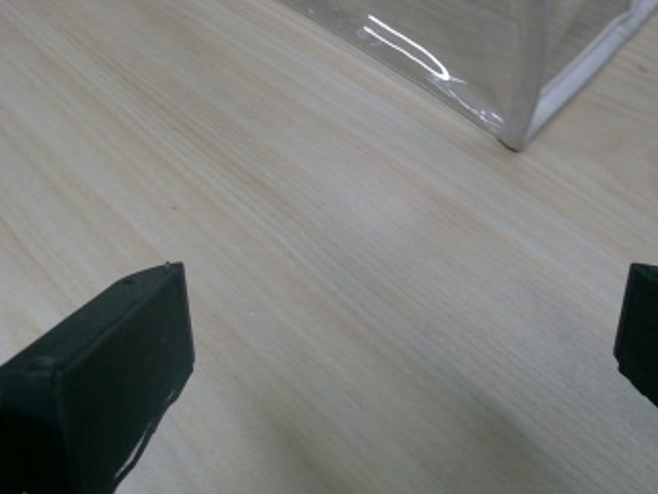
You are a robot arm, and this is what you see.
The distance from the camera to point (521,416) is 5 in.
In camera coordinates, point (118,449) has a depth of 3 in.
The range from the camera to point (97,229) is 6 in.
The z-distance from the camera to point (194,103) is 7 in.
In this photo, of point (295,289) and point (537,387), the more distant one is point (295,289).
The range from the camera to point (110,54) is 8 in.
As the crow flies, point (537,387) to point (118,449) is 4 in.
